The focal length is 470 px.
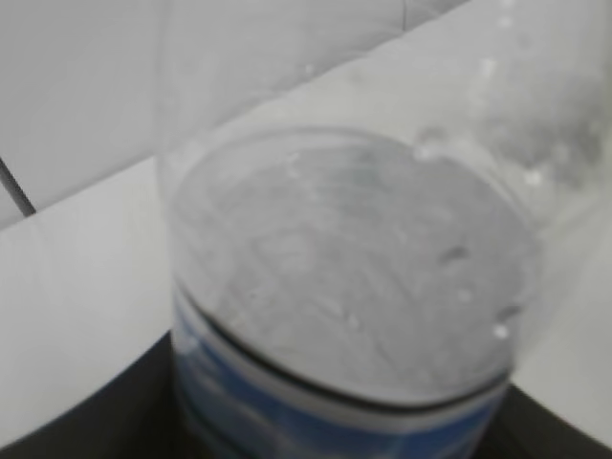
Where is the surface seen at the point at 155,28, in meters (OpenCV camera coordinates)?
(-0.106, -0.130, 0.334)

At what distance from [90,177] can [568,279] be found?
0.326 meters

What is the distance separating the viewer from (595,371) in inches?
7.87

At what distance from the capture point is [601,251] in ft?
0.808

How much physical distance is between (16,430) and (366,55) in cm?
38.3

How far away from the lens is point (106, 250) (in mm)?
298

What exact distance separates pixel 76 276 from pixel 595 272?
286mm

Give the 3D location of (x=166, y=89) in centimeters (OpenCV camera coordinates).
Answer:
(-10.3, -9.1, 34.9)

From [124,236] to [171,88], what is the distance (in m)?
0.117

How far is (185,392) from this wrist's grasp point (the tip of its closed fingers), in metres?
0.035

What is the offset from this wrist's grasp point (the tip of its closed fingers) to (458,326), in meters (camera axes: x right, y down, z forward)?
(0.069, 0.018, 0.104)

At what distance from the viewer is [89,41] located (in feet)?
1.028

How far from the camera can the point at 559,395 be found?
0.195m

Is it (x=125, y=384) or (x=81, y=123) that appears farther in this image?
(x=81, y=123)

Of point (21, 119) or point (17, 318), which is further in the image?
point (21, 119)

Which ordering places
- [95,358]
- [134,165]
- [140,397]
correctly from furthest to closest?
[134,165] → [95,358] → [140,397]

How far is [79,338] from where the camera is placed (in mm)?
249

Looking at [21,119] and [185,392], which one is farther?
[21,119]

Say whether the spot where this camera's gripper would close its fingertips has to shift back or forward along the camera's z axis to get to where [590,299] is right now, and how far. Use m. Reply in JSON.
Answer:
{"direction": "forward", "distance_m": 0.106}

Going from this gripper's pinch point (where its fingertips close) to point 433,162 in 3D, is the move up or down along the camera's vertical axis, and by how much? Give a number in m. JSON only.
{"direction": "up", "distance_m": 0.071}

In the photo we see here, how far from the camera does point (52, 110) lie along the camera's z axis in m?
0.319

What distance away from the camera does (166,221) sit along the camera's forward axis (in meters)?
0.303

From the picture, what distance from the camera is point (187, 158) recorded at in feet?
1.114

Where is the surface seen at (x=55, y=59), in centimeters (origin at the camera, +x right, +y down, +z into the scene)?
(-16.2, -9.9, 30.6)

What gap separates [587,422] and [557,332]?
0.135ft

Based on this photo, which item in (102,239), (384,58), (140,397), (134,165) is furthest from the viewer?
(384,58)

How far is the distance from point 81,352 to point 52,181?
152 millimetres
